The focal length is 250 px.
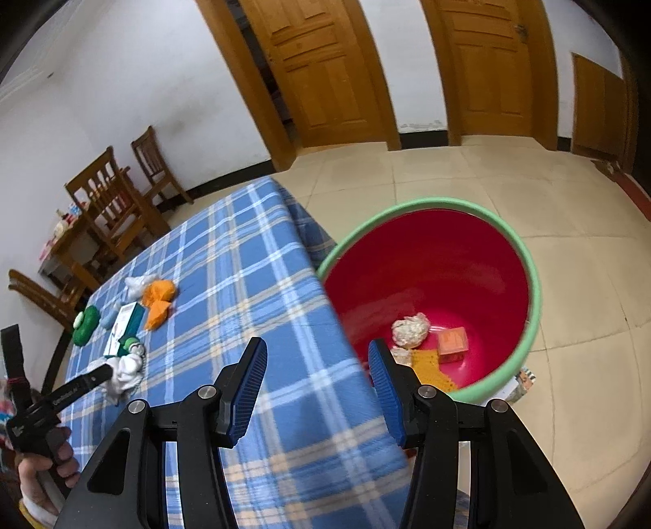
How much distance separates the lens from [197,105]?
1.446m

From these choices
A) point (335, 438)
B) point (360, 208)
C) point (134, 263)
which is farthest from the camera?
point (360, 208)

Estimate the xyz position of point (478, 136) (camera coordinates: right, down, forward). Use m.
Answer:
(1.220, -1.094, 1.427)

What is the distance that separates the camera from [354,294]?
1.147 feet

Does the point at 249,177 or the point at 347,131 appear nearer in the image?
the point at 347,131

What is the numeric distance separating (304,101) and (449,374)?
83.42 inches

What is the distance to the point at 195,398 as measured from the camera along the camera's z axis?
68 millimetres

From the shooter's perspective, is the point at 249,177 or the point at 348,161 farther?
the point at 249,177

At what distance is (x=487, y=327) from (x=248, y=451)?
0.358 metres

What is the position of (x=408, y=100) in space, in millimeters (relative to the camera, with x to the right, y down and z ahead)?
(566, -1146, 1250)

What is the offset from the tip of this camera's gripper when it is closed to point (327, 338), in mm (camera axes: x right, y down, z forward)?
(4, 9, 58)

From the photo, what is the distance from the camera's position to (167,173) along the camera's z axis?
1855 mm

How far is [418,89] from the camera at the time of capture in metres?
1.169

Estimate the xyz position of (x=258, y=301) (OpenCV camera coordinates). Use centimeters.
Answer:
(-6.0, 2.2, 23.7)

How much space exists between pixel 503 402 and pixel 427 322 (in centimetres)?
37.8

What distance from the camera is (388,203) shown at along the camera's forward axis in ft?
3.899

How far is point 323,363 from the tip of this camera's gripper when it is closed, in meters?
0.052

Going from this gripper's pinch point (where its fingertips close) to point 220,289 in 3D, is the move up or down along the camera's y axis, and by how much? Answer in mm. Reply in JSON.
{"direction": "up", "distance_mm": 25}

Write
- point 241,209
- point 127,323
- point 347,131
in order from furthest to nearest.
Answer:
point 347,131
point 241,209
point 127,323

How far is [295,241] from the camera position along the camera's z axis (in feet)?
0.910

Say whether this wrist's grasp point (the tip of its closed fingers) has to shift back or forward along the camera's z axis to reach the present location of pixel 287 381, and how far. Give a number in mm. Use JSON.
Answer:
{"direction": "forward", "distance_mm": 44}

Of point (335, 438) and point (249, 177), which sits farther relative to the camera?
point (249, 177)

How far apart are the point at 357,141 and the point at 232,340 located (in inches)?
79.29

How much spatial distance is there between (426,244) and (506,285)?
0.410 ft

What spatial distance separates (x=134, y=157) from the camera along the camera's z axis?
182.7 cm

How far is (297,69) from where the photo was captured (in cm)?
145.8

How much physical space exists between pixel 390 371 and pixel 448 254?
10.98 inches
